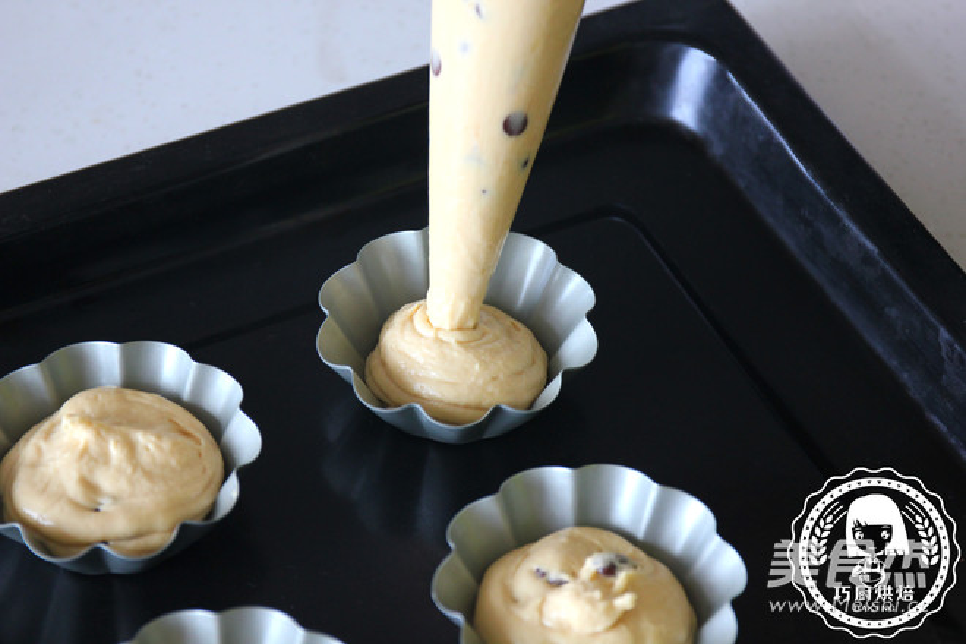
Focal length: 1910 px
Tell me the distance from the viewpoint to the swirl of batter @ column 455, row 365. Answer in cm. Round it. about 50 cm
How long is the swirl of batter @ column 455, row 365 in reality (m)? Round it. about 0.05 m
